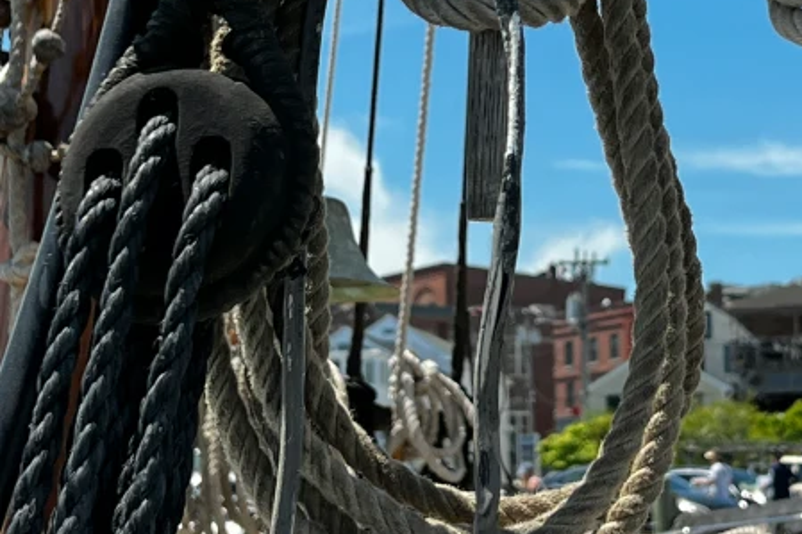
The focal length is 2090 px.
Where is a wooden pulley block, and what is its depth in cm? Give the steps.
Location: (197, 143)
Edge pixels: (134, 75), (252, 293)
Size in the image = √((252 - 134)² + (293 - 75)²) = 248 px
Real size ≈ 13.7 cm
Depth = focal length × real size / size in the image = 2090 × 13.7 / 248 = 115.5 cm
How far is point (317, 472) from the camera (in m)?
1.246
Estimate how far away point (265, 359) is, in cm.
125.2
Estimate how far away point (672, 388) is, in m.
1.300
